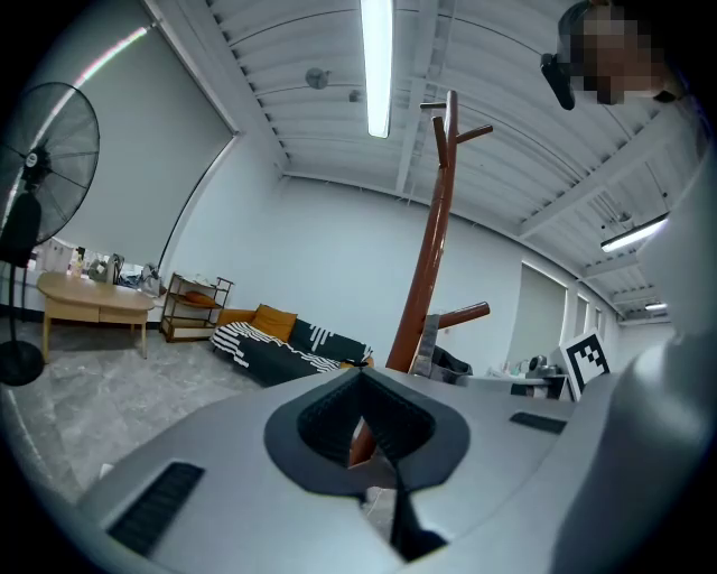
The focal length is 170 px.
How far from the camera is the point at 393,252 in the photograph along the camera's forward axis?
6.948 feet

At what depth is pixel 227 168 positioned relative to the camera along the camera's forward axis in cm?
146.9

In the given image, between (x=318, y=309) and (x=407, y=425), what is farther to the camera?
(x=318, y=309)

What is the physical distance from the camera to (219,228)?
5.582 ft

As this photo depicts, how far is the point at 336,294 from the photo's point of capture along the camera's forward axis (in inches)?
81.55

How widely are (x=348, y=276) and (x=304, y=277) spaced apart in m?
0.584

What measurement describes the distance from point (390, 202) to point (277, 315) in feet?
7.039

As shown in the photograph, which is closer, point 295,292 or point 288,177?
point 295,292

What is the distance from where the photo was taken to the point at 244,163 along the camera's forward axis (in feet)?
5.375

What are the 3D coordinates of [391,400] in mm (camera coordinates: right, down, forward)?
(17, 59, 77)

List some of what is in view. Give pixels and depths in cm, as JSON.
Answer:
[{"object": "pole", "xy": [431, 259], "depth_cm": 23.3}]

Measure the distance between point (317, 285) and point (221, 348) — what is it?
1.294 metres

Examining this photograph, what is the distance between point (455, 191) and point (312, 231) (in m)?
2.013

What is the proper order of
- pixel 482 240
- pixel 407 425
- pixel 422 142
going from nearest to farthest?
pixel 407 425 → pixel 422 142 → pixel 482 240

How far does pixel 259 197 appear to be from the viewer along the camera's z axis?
2144 mm

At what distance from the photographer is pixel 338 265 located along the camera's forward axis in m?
2.131

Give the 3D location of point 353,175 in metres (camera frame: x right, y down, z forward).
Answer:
(-0.079, -1.596, 2.165)

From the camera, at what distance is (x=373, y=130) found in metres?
1.168
